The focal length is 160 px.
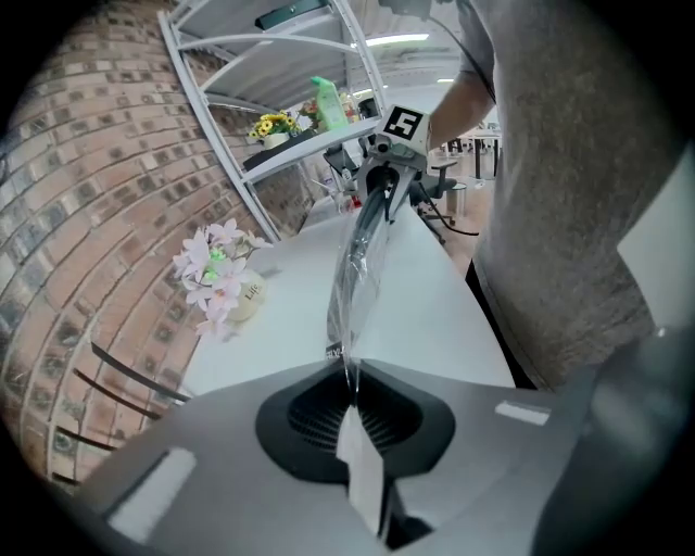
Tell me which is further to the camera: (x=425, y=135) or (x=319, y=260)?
(x=319, y=260)

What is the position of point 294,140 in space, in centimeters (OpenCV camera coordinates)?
(-18.5, -48.8, 47.5)

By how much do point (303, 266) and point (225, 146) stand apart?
57.1cm

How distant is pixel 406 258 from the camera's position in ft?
1.00

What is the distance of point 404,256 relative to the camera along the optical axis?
12.23 inches

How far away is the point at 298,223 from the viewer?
1050 mm

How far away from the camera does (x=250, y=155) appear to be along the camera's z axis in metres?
0.65

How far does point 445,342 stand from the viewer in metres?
0.18

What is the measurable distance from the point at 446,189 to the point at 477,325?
1395 millimetres

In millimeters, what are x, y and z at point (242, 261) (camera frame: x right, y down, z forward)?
(-175, -25, 249)

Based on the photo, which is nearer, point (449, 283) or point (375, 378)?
point (375, 378)

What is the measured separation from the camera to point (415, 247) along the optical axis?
32.0 centimetres

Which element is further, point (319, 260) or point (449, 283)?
point (319, 260)

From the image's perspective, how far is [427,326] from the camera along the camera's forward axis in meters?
0.20

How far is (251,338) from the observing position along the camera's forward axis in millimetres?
284

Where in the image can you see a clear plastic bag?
(355, 276)

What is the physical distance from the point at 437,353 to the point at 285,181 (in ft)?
3.92

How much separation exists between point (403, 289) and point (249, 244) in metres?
0.31
